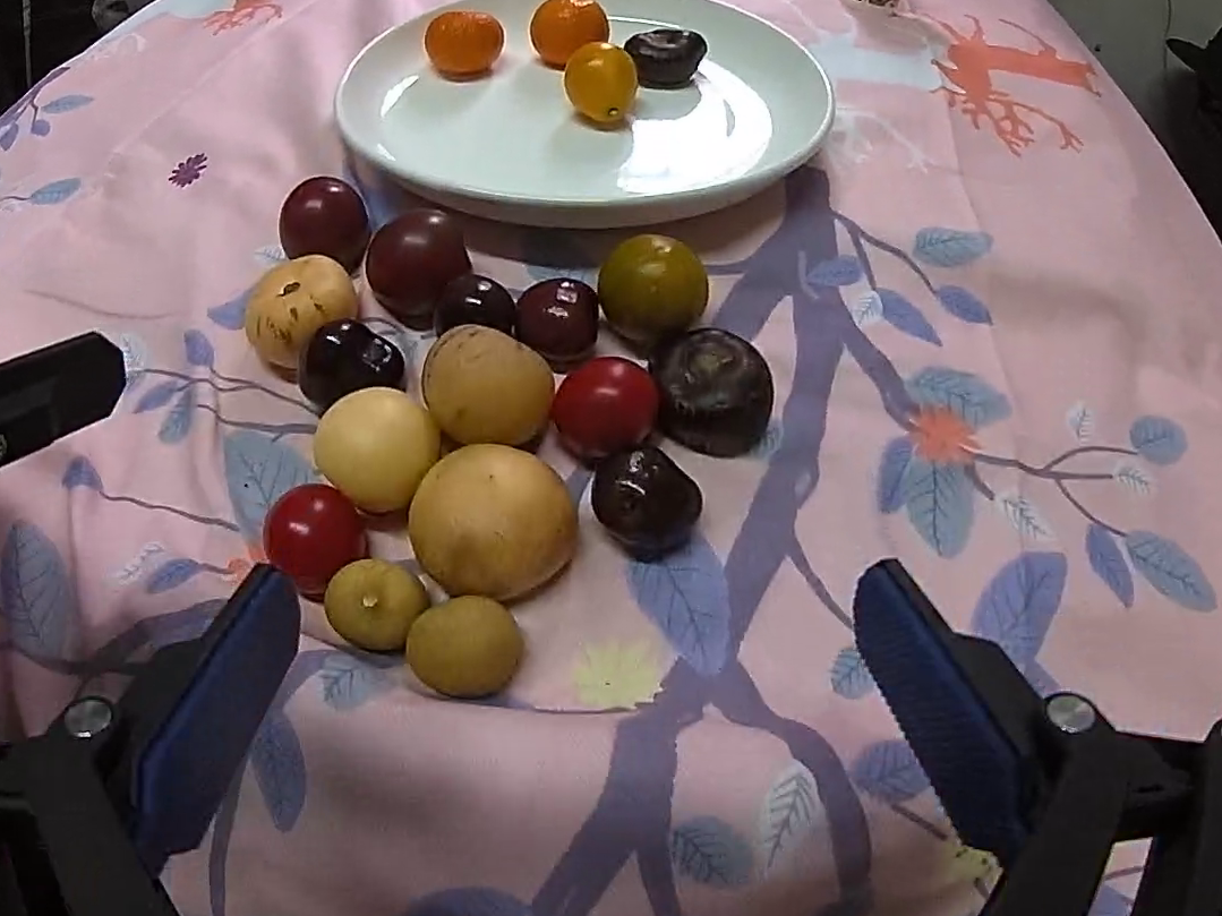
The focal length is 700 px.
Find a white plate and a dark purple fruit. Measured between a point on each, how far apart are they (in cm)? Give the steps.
White plate: at (505, 148), depth ≈ 33.1 cm
Dark purple fruit: at (643, 496), depth ≈ 19.1 cm
Difference in the image plane ≈ 15.6 cm
Depth difference = 33.1 − 19.1 = 14.0 cm
Distance = √(difference in the image plane² + depth difference²) = √(15.6² + 14.0²) = 21.0 cm
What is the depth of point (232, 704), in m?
0.079
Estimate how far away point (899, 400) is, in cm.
23.5
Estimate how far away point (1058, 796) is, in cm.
5.0
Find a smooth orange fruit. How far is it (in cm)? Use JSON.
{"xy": [567, 20], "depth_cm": 36.3}
